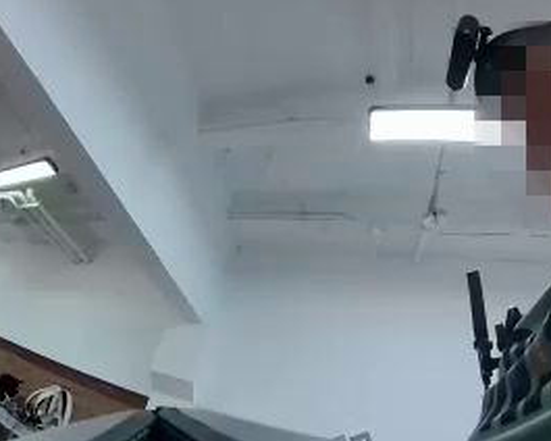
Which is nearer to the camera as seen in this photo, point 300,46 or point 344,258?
point 300,46

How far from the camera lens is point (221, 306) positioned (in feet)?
9.727

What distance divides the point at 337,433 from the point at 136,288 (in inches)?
100.01

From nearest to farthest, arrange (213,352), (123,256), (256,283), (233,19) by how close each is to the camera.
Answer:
1. (233,19)
2. (213,352)
3. (256,283)
4. (123,256)

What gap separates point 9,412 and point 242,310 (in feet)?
7.852

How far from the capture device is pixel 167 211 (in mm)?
2043

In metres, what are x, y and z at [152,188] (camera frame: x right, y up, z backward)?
(-0.747, 0.216, -1.871)

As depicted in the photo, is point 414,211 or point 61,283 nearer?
point 414,211

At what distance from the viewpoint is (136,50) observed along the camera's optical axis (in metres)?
1.704

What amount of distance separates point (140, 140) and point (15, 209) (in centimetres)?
328.4

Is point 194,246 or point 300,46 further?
point 194,246

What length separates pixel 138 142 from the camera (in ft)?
5.653

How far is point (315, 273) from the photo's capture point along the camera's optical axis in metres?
3.136

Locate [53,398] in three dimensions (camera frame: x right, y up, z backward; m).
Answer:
(-1.902, -1.652, -2.078)

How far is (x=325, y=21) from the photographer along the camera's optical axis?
6.534ft

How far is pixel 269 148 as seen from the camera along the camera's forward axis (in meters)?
2.720

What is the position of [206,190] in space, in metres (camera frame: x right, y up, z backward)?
(-0.562, 0.261, -2.646)

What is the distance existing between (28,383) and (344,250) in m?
3.818

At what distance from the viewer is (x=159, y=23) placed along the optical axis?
192.7 cm

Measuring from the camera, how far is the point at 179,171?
221.4cm

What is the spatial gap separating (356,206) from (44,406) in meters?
3.373

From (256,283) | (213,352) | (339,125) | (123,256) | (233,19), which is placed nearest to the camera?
(233,19)

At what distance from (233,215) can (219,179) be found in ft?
1.322
